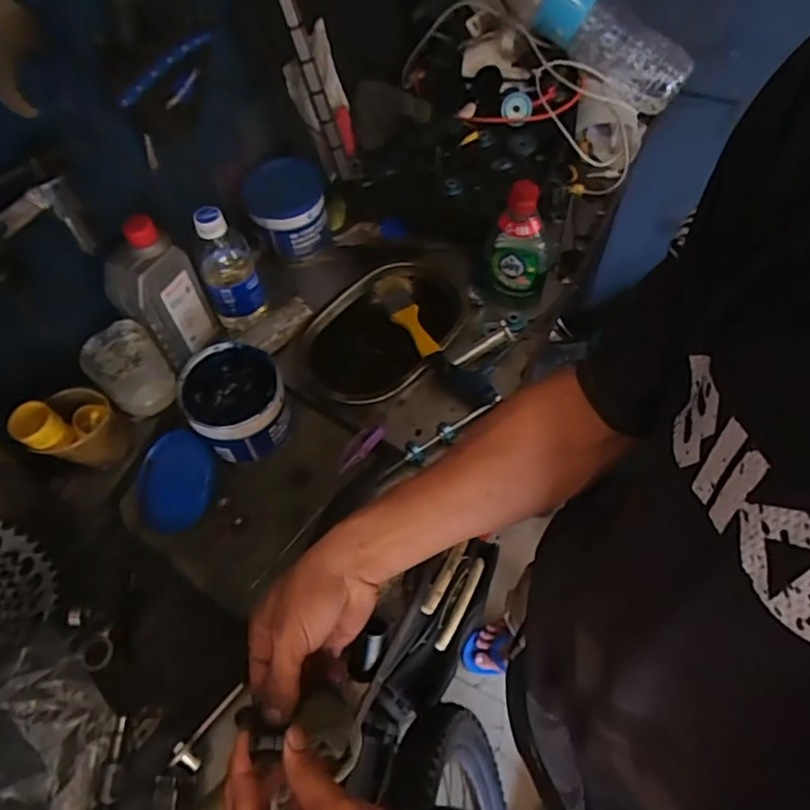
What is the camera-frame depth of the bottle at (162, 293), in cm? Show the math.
Opposite edges: (123, 226), (219, 332)
Actual span across the view ≈ 15.5 cm
Apparent span = √((219 − 123)² + (332 − 226)²) = 143 px
Focal length ≈ 590 px
Distance from the camera = focal length × actual span / apparent span = 590 × 15.5 / 143 = 64.0 cm
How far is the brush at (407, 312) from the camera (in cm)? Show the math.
Opposite edges: (384, 278), (424, 358)
Actual span across the view ≈ 10.7 cm
Apparent span = √((424 − 384)² + (358 − 278)²) = 89 px
Distance from the camera = focal length × actual span / apparent span = 590 × 10.7 / 89 = 70.9 cm
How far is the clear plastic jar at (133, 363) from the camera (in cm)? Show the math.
Opposite edges: (101, 331), (158, 413)
Actual span across the view ≈ 10.9 cm
Apparent span = √((158 − 101)² + (413 − 331)²) = 100 px
Distance from the camera = focal length × actual span / apparent span = 590 × 10.9 / 100 = 64.3 cm
